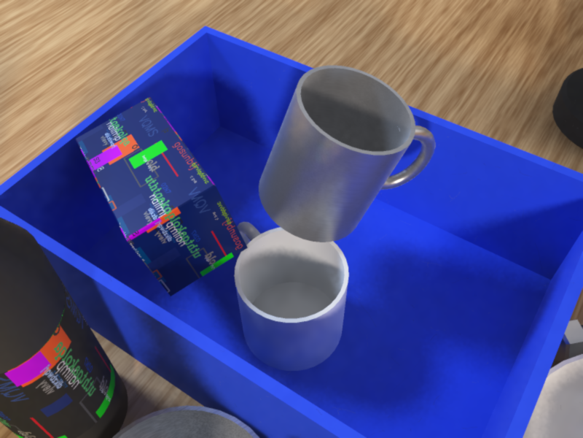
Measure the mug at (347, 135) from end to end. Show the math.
Real size ≈ 12.5 cm
Opposite edges: (265, 207), (397, 93)
Size in pixels = √((397 − 265)² + (207 − 93)²) = 174 px
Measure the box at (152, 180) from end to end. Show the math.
Real size ≈ 14.2 cm
Opposite edges: (116, 116), (205, 274)
Size in pixels = √((205 − 116)² + (274 − 116)²) = 181 px
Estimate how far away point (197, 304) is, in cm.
48.8
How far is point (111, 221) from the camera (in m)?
0.536
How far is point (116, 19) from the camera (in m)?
0.762
